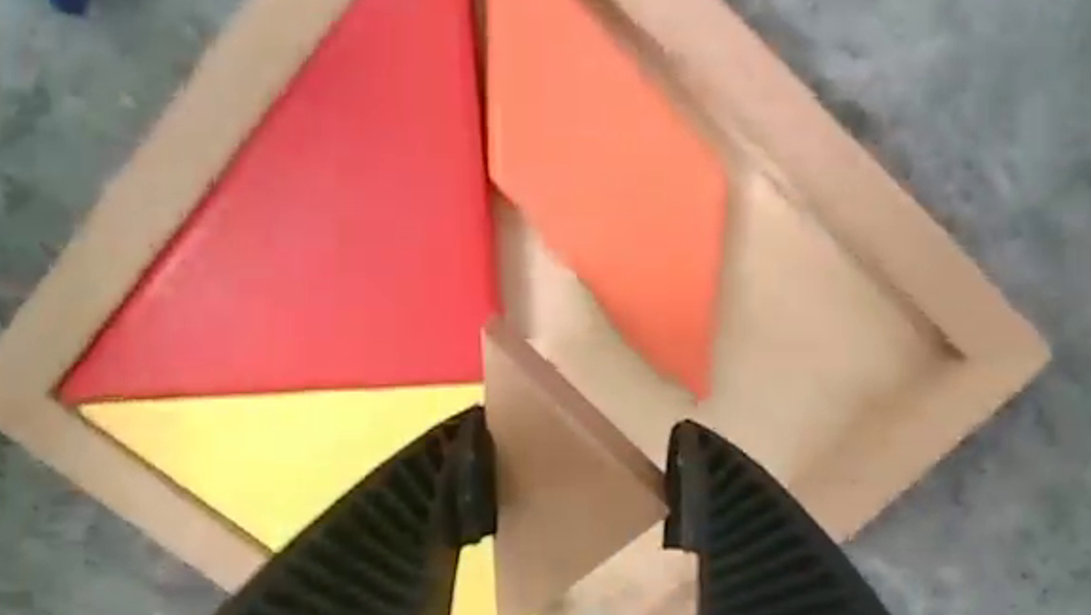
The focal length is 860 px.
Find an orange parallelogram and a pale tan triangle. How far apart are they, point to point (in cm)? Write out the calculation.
Orange parallelogram: pixel (606, 167), depth ≈ 13.5 cm
Pale tan triangle: pixel (539, 517), depth ≈ 11.9 cm
Difference across the image ≈ 5.2 cm
Depth difference = 13.5 - 11.9 = 1.6 cm
Distance = √(difference across the image² + depth difference²) = √(5.2² + 1.6²) = 5.4 cm
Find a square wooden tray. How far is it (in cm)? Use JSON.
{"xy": [997, 358], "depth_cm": 14.0}
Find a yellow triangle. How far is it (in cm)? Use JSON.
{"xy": [292, 449], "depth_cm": 14.6}
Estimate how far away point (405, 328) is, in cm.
13.9
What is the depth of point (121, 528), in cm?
15.6
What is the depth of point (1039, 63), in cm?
13.3
